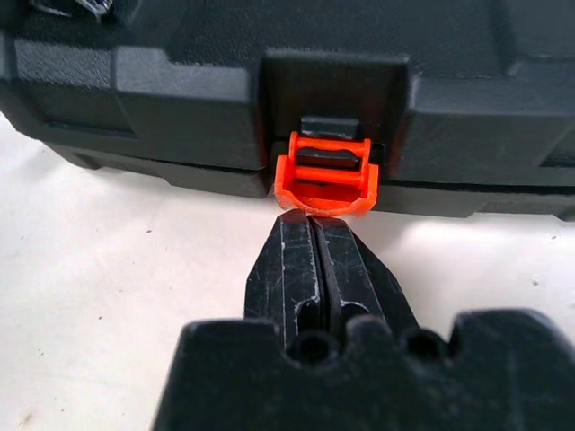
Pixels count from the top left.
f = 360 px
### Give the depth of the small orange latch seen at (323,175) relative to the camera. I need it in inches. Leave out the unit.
4.1

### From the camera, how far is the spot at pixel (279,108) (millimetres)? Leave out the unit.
95

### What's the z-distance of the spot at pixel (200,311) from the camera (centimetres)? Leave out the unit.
11.7

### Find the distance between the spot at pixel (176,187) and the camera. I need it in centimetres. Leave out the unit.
14.0

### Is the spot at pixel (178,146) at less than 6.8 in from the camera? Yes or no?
yes

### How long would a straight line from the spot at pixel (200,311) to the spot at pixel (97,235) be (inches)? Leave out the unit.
2.0

